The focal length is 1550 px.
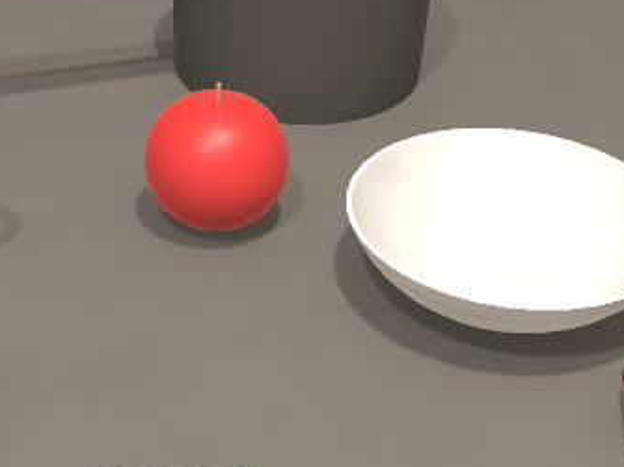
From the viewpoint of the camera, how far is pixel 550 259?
0.862m

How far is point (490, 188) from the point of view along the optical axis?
894 mm

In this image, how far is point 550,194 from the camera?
2.918 ft

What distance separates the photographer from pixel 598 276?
0.845 metres

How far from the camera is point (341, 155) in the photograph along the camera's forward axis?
95.2 centimetres

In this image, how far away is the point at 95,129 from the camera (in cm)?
96.1

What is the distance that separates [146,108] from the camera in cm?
98.6

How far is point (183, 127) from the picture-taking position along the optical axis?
32.77 inches

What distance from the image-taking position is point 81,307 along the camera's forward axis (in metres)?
0.805
